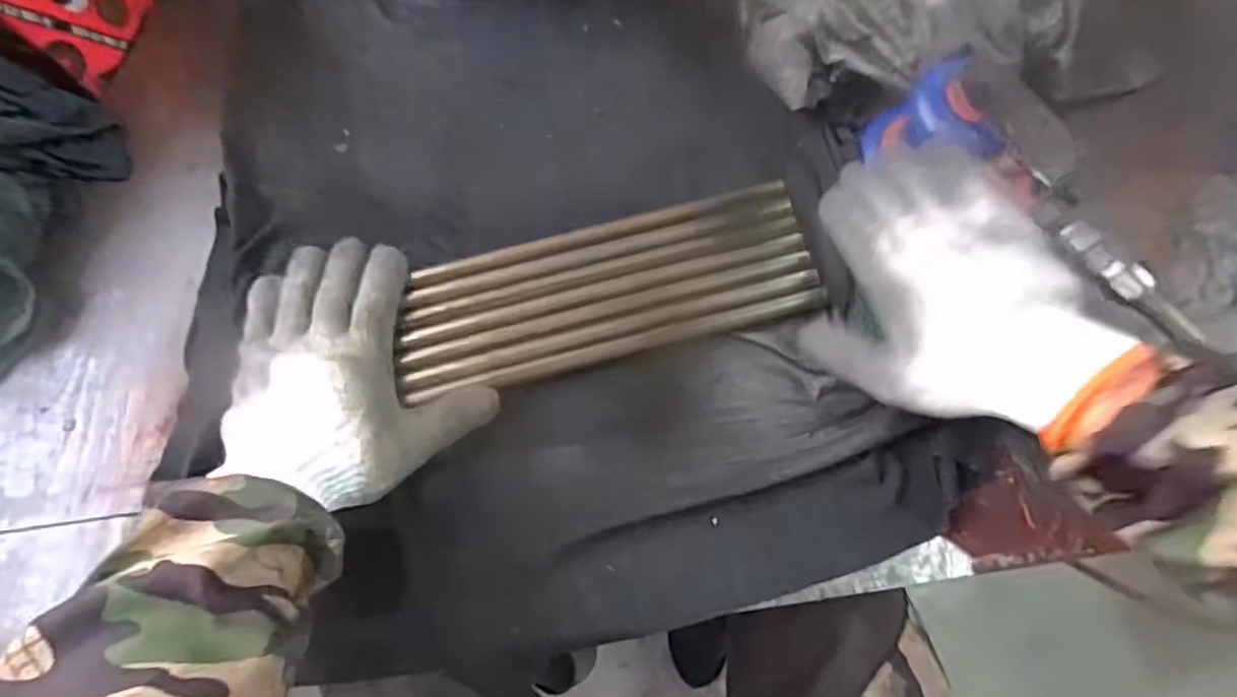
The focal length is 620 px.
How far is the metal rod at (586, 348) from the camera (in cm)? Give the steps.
Edge pixels: (400, 396), (823, 290)
Actual size ≈ 27.8 cm
Size in pixels = √((823 - 400)² + (396 - 290)²) = 436 px
Depth = focal length · actual size / size in pixels = 620 · 27.8 / 436 = 39.5 cm
